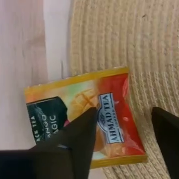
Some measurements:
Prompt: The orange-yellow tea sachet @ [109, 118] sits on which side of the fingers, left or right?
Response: Left

